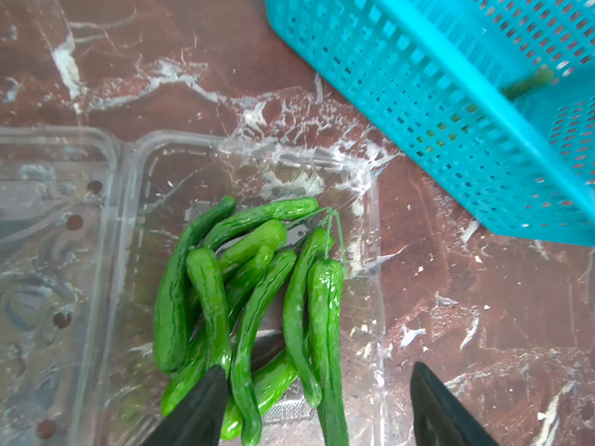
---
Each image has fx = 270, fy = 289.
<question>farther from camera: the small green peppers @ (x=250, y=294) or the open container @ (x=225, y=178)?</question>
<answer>the open container</answer>
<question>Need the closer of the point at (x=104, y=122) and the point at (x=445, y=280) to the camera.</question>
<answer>the point at (x=104, y=122)</answer>
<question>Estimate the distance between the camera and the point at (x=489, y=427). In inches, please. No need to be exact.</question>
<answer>approximately 8 in</answer>
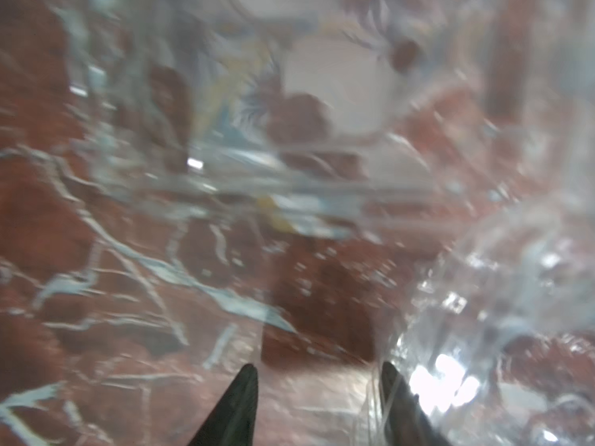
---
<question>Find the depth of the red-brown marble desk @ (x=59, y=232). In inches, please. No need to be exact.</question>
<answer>approximately 4 in</answer>
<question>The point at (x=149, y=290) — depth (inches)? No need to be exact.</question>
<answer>approximately 4 in</answer>
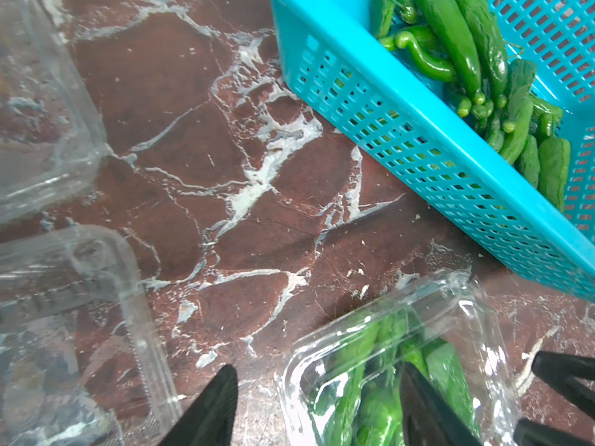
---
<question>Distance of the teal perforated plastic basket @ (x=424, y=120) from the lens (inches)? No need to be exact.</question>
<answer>approximately 5 in</answer>
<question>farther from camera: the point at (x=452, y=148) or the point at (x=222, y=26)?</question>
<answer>the point at (x=222, y=26)</answer>
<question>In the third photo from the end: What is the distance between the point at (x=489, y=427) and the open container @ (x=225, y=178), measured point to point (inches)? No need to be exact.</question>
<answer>approximately 11 in</answer>
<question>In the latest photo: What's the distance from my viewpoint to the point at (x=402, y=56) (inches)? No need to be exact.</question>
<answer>approximately 9 in</answer>
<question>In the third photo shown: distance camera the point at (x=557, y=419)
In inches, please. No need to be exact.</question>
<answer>approximately 9 in</answer>
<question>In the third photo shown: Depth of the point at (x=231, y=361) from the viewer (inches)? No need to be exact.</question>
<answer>approximately 7 in</answer>
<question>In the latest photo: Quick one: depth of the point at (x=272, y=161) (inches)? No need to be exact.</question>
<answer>approximately 8 in</answer>
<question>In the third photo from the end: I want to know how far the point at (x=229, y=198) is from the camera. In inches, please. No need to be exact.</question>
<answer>approximately 8 in</answer>
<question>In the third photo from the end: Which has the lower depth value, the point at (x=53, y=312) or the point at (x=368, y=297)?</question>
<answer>the point at (x=53, y=312)</answer>
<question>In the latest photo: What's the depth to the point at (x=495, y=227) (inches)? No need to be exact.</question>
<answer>approximately 7 in</answer>
